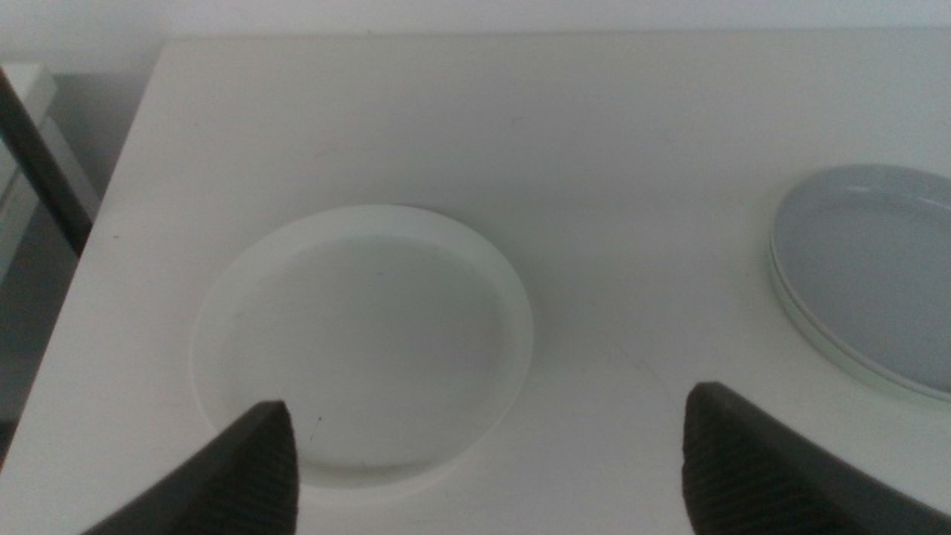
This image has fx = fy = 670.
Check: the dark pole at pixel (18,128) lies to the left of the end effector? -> Yes
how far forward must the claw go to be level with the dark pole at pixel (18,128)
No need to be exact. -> Approximately 27 cm
